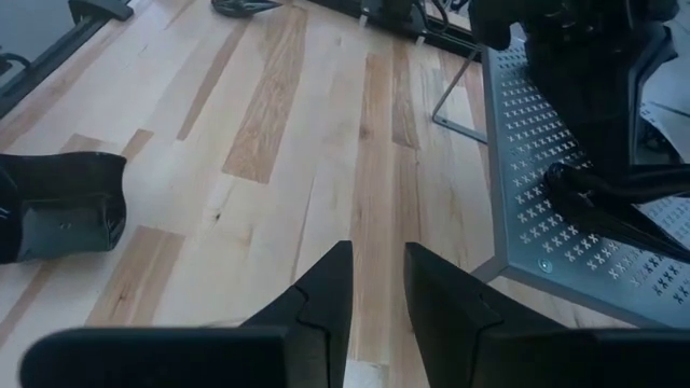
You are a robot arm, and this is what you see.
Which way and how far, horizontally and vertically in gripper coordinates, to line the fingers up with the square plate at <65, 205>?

Left by 23.1 centimeters; down by 4.7 centimeters

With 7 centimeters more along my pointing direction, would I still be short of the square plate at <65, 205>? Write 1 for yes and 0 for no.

1

